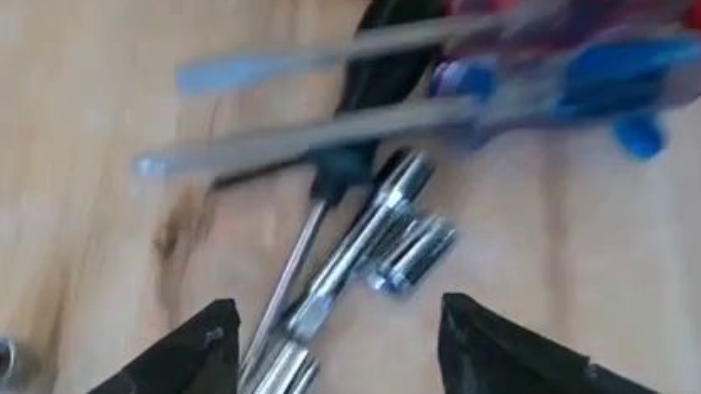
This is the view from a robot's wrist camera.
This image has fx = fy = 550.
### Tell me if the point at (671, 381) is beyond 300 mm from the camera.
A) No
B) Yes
A

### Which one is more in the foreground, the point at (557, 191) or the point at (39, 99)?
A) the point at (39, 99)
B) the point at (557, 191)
A

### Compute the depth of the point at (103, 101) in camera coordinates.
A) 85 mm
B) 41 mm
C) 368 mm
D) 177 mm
D

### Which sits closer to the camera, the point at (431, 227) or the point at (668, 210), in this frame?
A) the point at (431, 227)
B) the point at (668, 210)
A

